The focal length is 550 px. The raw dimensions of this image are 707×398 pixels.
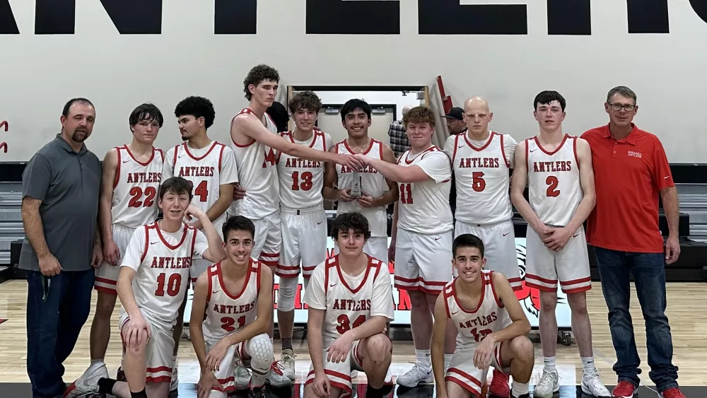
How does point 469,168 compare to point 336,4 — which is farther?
point 336,4

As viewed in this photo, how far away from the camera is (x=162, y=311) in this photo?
3.29 meters

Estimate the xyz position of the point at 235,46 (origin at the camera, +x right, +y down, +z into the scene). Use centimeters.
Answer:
(-179, -231, 830)

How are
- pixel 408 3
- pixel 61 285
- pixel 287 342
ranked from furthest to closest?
pixel 408 3, pixel 287 342, pixel 61 285

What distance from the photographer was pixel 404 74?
832cm

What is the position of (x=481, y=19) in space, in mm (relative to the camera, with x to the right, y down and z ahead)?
(1929, -2714, 8281)

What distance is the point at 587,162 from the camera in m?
3.55

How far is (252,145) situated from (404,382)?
1.93 metres

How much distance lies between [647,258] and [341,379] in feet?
6.62

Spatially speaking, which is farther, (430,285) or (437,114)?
(437,114)

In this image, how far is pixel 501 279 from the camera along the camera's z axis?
3.18 metres

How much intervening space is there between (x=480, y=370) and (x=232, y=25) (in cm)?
680

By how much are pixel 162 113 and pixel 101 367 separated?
5493 mm

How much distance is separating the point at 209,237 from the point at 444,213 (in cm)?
156

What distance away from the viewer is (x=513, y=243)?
3734mm

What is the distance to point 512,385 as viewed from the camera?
3.29 metres

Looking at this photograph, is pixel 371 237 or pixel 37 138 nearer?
pixel 371 237

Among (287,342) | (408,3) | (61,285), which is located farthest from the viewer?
(408,3)

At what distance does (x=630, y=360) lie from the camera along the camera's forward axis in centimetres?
346

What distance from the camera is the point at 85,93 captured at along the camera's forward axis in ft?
27.5

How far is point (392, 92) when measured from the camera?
27.5ft

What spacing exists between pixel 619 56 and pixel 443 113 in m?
2.83

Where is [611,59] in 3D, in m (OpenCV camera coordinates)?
(3.94, -2.13, 8.35)
